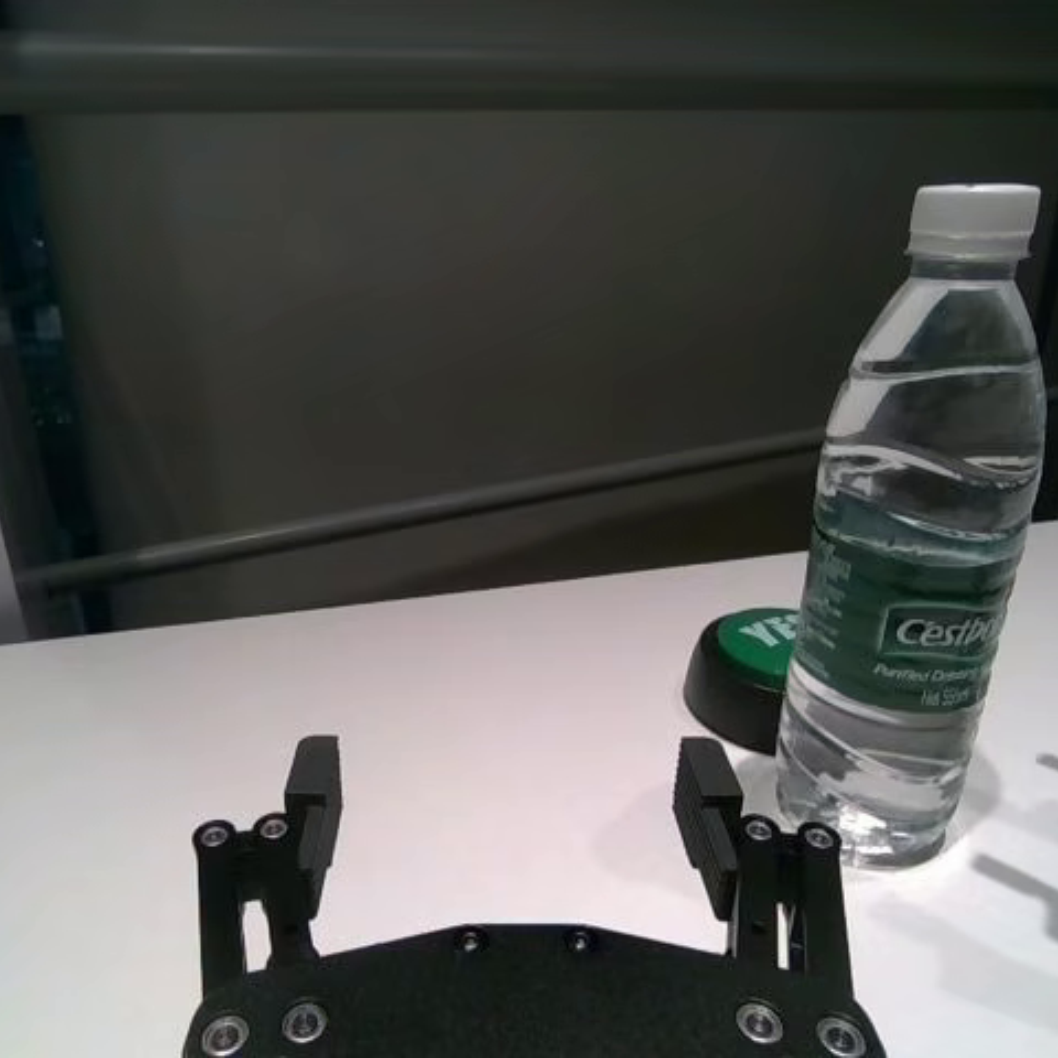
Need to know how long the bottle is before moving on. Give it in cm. 22.7 cm
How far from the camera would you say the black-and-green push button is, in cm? 38.4 cm
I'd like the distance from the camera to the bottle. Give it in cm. 26.2 cm
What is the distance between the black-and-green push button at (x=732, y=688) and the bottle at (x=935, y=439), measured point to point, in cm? 15.9 cm
